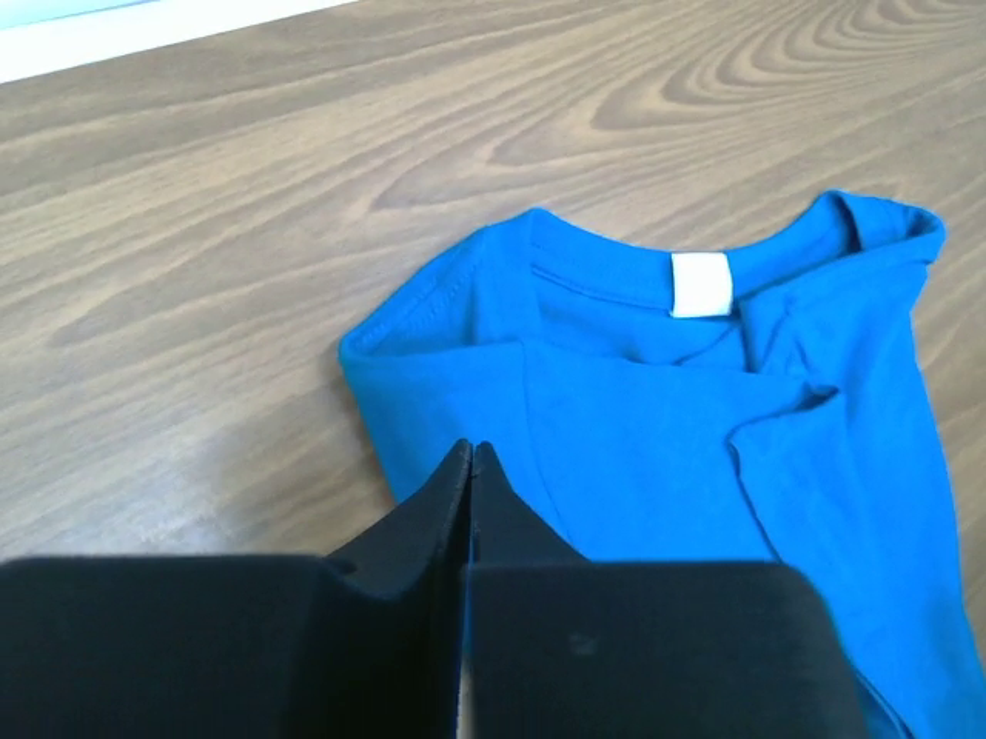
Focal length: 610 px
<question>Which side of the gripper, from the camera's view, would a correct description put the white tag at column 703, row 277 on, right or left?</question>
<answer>Right.</answer>
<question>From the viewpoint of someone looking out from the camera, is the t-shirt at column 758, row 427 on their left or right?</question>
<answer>Right.</answer>
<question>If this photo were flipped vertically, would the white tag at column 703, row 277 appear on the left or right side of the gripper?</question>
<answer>Right.</answer>
